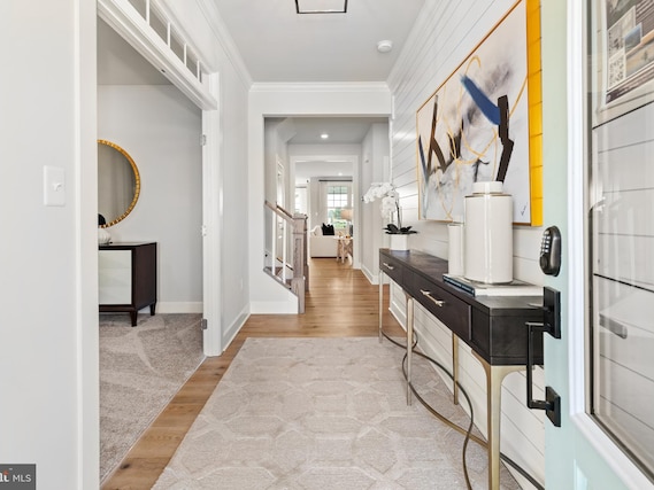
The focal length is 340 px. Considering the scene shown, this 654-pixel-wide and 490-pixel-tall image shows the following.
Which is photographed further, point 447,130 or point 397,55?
point 397,55

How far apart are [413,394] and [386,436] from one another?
0.48 meters

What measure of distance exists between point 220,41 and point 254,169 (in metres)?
1.44

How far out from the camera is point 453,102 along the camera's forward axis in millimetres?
2034

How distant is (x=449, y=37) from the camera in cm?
218

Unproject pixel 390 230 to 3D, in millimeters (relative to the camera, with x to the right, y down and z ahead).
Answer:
(522, -123, 2850)

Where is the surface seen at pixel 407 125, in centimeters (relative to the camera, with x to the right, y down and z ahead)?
(77, -114, 331)

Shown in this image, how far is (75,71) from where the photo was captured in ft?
3.78

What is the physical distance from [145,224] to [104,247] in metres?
0.73

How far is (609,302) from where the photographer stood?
0.58m

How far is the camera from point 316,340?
314 cm

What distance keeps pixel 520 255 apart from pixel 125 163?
167 inches

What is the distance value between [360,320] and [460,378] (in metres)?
1.75

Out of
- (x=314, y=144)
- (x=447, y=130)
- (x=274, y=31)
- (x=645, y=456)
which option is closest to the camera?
(x=645, y=456)

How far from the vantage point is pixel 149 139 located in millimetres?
4057

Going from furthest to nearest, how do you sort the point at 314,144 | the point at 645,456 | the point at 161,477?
the point at 314,144 > the point at 161,477 > the point at 645,456

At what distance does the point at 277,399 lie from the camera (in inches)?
81.8

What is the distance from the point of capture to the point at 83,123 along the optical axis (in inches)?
46.7

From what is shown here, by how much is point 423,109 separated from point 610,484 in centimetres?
260

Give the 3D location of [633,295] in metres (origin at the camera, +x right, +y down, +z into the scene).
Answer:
(0.48, 0.08, 0.54)

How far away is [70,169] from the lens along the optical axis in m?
1.14

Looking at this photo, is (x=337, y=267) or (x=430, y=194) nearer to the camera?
(x=430, y=194)

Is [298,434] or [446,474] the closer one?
[446,474]
